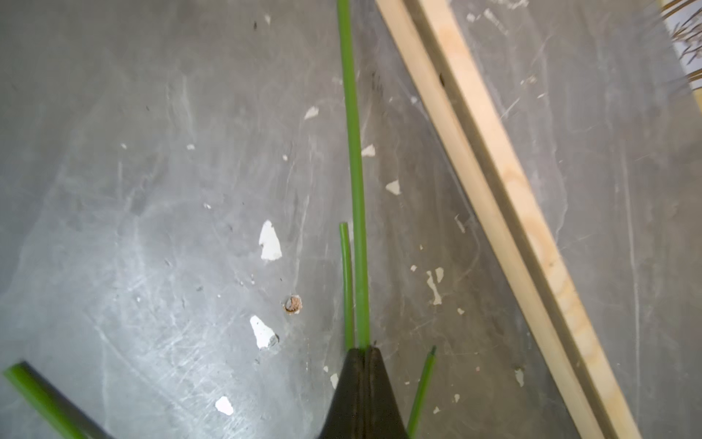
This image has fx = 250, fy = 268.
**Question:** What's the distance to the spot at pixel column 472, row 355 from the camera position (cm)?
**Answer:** 18.0 cm

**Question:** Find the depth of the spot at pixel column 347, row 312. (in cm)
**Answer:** 15.4 cm

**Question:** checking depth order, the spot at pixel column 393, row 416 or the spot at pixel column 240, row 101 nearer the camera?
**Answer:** The spot at pixel column 393, row 416

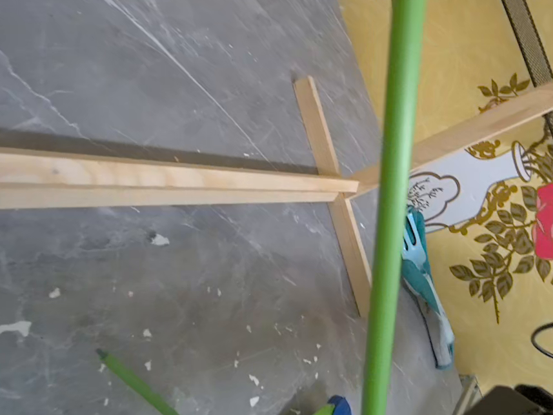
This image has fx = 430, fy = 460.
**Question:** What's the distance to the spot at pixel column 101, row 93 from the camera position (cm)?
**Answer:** 31.3 cm

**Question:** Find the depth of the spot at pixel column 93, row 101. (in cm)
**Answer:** 30.7 cm

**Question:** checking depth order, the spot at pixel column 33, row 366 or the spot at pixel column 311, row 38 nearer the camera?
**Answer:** The spot at pixel column 33, row 366

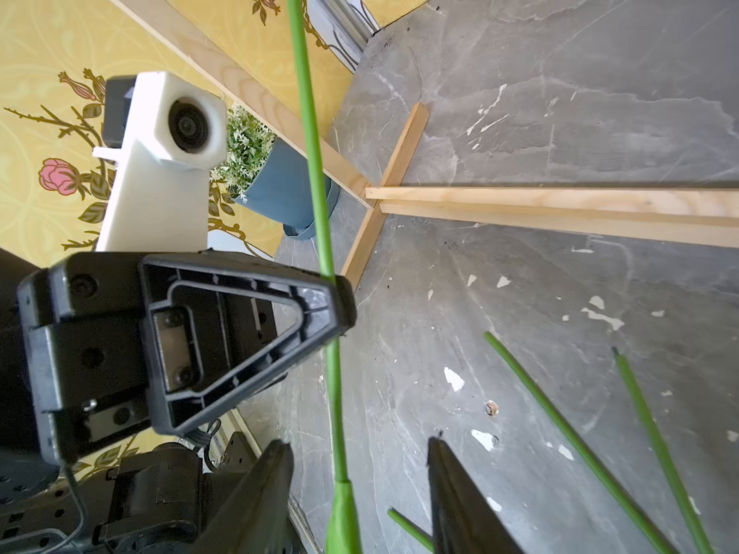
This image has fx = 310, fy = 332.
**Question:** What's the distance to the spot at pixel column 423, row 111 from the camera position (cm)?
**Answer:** 41.5 cm

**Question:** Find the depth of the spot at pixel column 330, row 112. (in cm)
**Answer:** 67.3 cm

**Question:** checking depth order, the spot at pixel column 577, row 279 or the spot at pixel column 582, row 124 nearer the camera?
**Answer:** The spot at pixel column 577, row 279

